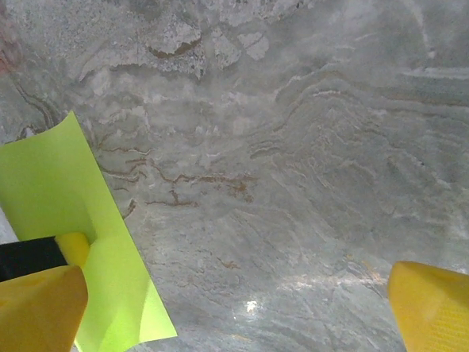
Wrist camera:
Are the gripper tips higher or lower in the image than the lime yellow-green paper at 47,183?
Lower.
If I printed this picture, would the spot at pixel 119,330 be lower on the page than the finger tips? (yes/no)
Yes.
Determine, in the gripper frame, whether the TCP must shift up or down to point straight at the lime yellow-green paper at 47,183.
Down.
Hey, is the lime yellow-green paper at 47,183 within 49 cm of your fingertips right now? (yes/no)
Yes.
